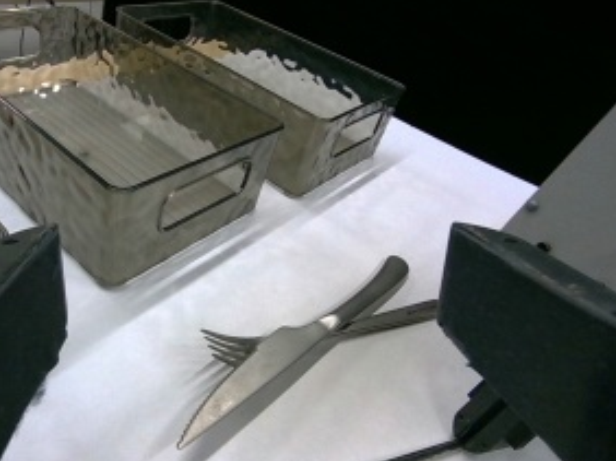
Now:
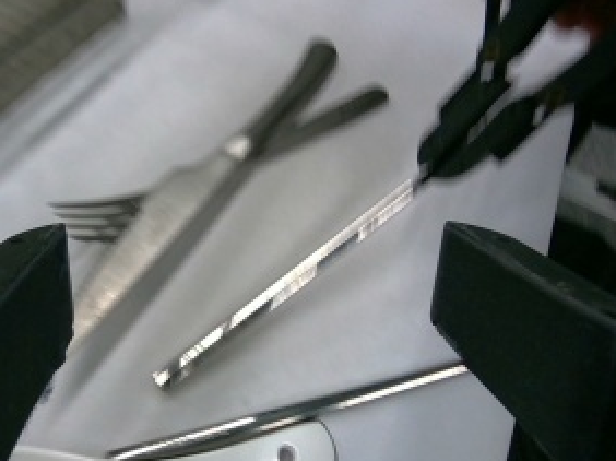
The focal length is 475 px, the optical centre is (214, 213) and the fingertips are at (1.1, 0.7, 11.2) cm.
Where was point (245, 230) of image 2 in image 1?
[327, 385]
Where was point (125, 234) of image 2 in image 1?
[244, 363]
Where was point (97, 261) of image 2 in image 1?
[223, 377]
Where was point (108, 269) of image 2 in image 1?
[230, 385]
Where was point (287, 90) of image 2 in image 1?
[367, 288]
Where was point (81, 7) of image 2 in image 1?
[232, 202]
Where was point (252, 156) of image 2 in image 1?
[338, 330]
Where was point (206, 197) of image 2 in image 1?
[301, 351]
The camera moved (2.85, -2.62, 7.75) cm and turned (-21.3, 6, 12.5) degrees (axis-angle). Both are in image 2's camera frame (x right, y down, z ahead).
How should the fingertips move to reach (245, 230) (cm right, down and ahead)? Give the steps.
Match in image 1: (327, 385)
Lens distortion: small
With the camera's turn undone = (327, 385) rotated by (21.3, -6, -12.5) degrees = (284, 180)
Disparity in y = 180 − 230 = -50 px
Pixels from centre = 180 − 213 = -33 px
Depth = (focal length × move down − pixels from centre × move ahead) / disparity = (475 × (-2.62) − (-33) × 7.75) / (-50) = (-1244.5 − (-255.75)) / (-50) = -988.75 / (-50) = 19.8 cm
Right of the camera = (x − centre x) × depth / focal length = (245 − 214) × 19.8 / 475 = 1.3 cm
Down from the camera = (y − centre y) × depth / focal length = (230 − 213) × 19.8 / 475 = 0.7 cm
From the fingertips = (right, down, depth) − fingertips = (1.3, 0.7, 19.8) − (1.1, 0.7, 11.2) = (0.2, 0.0, 8.6) cm
Between the fingers? no
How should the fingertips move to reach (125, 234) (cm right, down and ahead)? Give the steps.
Match in image 1: (244, 363)
Lens distortion: small
With the camera's turn undone = (244, 363) rotated by (21.3, -6, -12.5) degrees = (205, 179)
Disparity in x = 205 − 125 = 80 px
Pixels from centre = 205 − 214 = -9 px
Depth = (focal length × move right − pixels from centre × move ahead) / disparity = (475 × 2.85 − (-9) × 7.75) / 80 = (1353.75 − (-69.75)) / 80 = 1423.5 / 80 = 17.8 cm
Right of the camera = (x − centre x) × depth / focal length = (125 − 214) × 17.8 / 475 = -3.3 cm
Down from the camera = (y − centre y) × depth / focal length = (234 − 213) × 17.8 / 475 = 0.8 cm
From the fingertips = (right, down, depth) − fingertips = (-3.3, 0.8, 17.8) − (1.1, 0.7, 11.2) = (-4.4, 0.1, 6.6) cm
Between the fingers? no
